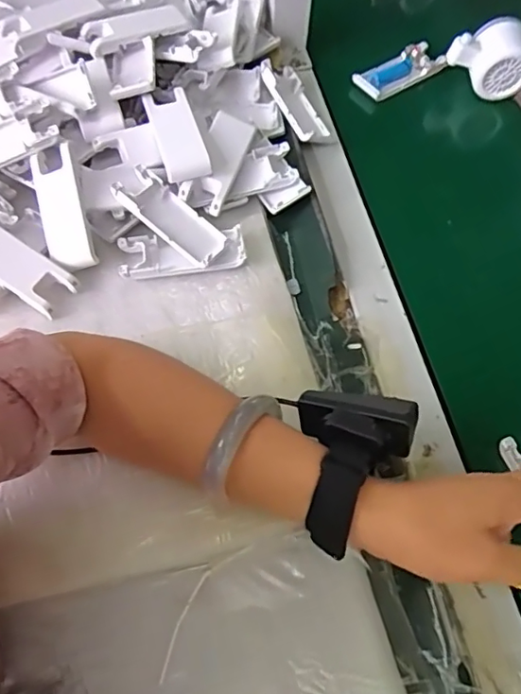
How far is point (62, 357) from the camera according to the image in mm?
303

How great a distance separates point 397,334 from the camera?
17.19 inches

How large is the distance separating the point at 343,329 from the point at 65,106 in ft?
0.988

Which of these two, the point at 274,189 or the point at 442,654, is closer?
the point at 442,654

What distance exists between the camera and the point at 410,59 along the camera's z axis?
593 mm

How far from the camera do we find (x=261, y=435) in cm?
31.5

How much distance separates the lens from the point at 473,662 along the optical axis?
32.1cm

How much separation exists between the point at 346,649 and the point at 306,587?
41 millimetres

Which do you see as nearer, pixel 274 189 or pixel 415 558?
pixel 415 558

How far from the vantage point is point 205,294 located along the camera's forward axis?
1.439 ft

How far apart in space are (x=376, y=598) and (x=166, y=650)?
0.443ft

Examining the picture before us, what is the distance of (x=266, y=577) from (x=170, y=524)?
7.1cm

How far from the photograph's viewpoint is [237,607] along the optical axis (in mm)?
332

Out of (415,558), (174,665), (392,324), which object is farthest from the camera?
(392,324)

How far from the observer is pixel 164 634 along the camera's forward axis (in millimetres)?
321

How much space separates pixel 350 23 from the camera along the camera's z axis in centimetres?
74.9

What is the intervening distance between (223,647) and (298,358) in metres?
0.206

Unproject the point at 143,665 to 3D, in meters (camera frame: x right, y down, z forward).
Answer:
(-0.071, 0.193, 0.312)

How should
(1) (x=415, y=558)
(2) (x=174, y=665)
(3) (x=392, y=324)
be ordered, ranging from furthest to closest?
(3) (x=392, y=324), (2) (x=174, y=665), (1) (x=415, y=558)

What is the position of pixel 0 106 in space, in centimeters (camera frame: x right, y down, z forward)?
(-22.3, -20.6, 46.0)

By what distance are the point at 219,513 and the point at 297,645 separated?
0.093 m

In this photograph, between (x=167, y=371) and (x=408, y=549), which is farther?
(x=167, y=371)

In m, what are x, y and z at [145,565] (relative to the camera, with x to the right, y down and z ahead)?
(-0.075, 0.142, 0.337)
